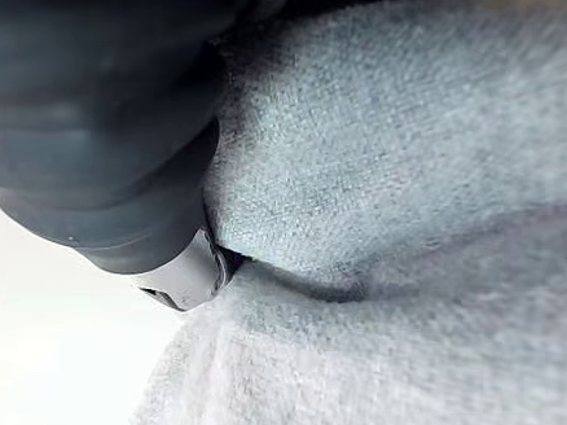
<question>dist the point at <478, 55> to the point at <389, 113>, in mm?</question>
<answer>16 mm</answer>
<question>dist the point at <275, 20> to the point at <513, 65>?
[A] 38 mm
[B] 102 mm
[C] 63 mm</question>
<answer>A</answer>
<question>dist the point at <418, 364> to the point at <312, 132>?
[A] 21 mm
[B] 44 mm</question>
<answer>B</answer>
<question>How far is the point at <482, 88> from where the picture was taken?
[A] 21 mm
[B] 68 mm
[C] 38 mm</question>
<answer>B</answer>
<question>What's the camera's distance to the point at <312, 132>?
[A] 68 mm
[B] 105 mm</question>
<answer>A</answer>
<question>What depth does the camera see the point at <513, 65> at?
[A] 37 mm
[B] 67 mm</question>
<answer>B</answer>
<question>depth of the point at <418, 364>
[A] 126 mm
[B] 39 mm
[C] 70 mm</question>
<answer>C</answer>
